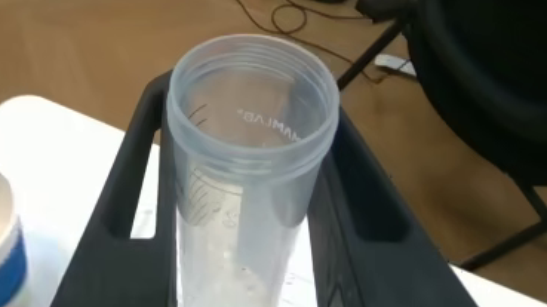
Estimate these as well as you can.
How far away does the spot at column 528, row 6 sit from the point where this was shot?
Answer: roughly 0.797 meters
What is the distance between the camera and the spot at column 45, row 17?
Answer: roughly 1.531 meters
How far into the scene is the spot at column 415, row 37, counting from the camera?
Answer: roughly 1.068 meters
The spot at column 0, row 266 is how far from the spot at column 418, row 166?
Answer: roughly 1.298 meters
